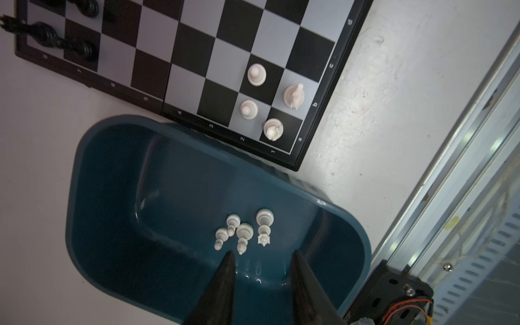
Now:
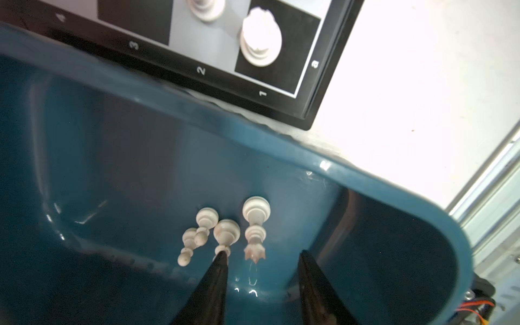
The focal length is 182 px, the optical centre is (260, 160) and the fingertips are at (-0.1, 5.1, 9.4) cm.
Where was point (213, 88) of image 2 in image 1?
[247, 147]
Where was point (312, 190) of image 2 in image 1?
[300, 207]
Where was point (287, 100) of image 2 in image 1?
[285, 155]
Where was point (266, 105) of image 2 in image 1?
[274, 157]
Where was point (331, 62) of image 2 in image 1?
[308, 138]
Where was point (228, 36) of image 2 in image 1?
[257, 125]
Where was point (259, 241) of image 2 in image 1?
[266, 233]
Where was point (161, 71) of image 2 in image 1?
[222, 137]
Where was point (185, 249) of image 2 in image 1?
[218, 240]
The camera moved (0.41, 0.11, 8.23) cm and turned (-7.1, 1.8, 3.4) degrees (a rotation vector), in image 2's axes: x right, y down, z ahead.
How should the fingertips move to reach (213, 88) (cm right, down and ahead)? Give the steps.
Match in image 1: (247, 147)
Lens distortion: small, but non-square pixels can throw off triangulation
Depth ≈ 9.2 cm
Right of the camera ≈ -2.4 cm
Down from the camera ≈ -3.4 cm
Offset = (right, down, depth) − fingertips = (-2.4, -3.4, 9.2) − (-0.1, 5.1, 9.4) = (-2.3, -8.5, -0.2) cm
Between the fingers? no
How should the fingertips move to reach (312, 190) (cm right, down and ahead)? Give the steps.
Match in image 1: (300, 207)
Lens distortion: small
Corrected for the turn = (300, 207) rotated by (7.1, -1.8, -3.4) degrees = (295, 181)
Parallax in x = 295 − 312 = -17 px
Pixels from centre = 295 − 260 = 35 px
Depth = (focal length × move right − pixels from centre × move ahead) / parallax = (182 × 0.41 − 35 × 8.23) / (-17) = (74.62 − 288.05) / (-17) = -213.43 / (-17) = 12.6 cm
Right of the camera ≈ 3.5 cm
Down from the camera ≈ 1.9 cm
Offset = (right, down, depth) − fingertips = (3.5, 1.9, 12.6) − (-0.1, 5.1, 9.4) = (3.6, -3.2, 3.2) cm
Between the fingers? no
